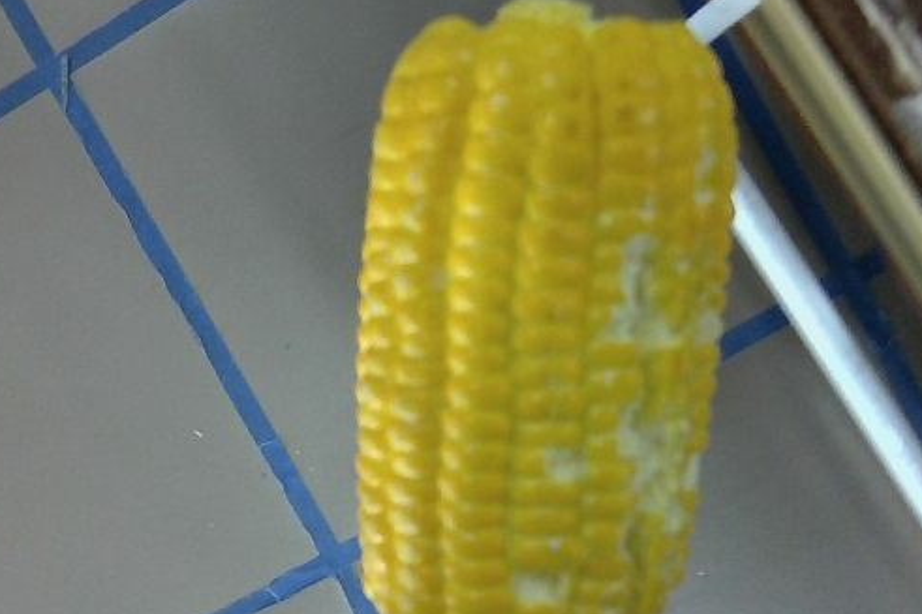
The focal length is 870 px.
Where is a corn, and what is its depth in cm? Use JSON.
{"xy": [547, 246], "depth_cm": 9.7}
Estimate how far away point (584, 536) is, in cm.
10.4
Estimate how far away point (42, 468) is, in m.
0.385
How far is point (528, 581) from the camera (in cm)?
10.5
